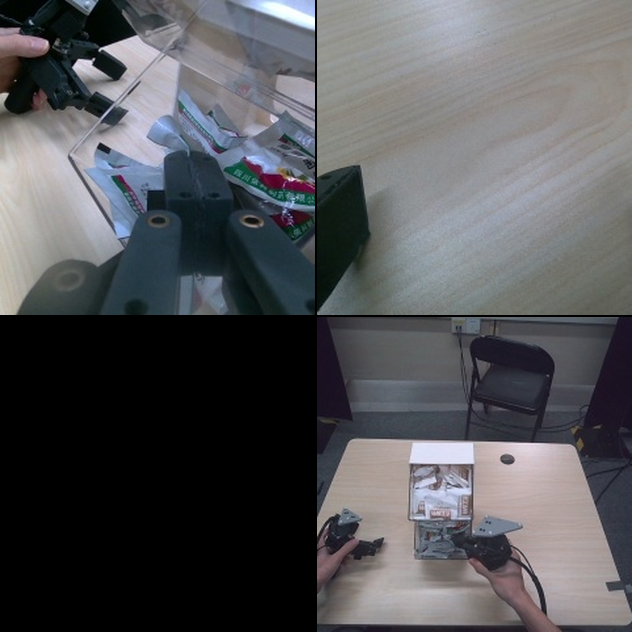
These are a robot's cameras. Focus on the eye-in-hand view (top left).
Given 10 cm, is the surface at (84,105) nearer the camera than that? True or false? false
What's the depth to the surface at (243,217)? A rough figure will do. Looks like 7 cm.
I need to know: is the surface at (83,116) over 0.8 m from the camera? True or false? false
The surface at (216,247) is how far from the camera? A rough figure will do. 8 cm from the camera.
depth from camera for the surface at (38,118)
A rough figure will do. About 34 cm from the camera.
